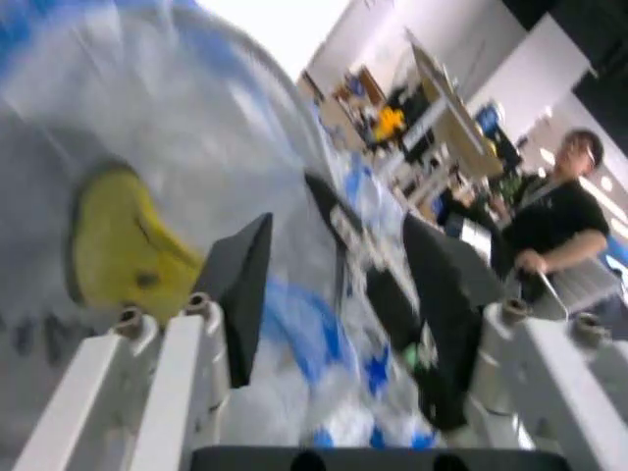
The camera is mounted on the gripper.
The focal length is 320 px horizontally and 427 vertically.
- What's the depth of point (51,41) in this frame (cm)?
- approximately 13.2 cm
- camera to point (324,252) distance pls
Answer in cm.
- approximately 26.6 cm
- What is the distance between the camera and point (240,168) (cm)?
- approximately 23.9 cm
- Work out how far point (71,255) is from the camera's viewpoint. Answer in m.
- approximately 0.165 m
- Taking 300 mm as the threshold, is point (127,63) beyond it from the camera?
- no
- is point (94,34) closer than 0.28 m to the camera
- yes
